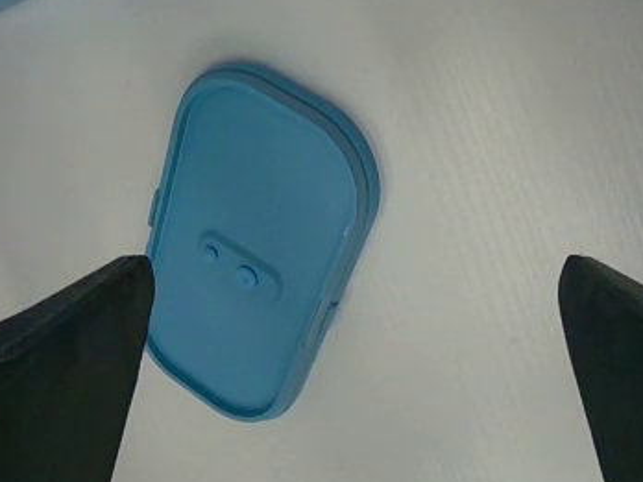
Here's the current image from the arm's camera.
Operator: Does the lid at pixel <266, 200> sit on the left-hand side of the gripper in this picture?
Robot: Yes
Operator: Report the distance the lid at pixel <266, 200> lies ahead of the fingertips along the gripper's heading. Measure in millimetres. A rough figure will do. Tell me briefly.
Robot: Roughly 113 millimetres.
